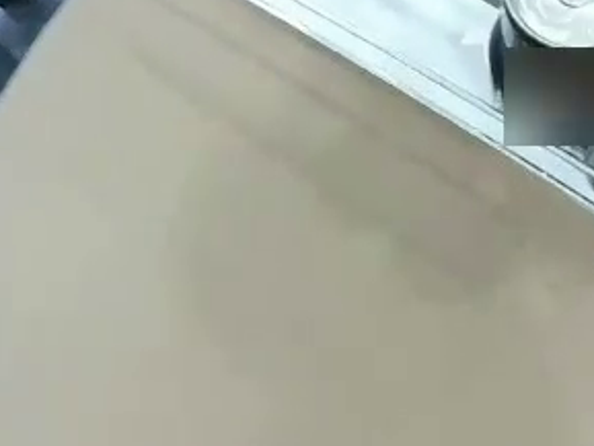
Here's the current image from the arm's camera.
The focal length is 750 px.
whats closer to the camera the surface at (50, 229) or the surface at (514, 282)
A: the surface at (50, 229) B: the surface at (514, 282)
B
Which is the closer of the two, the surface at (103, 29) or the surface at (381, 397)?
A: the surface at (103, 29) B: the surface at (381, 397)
B
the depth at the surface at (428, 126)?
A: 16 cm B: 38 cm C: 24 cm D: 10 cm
B
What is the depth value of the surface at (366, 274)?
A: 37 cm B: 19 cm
A
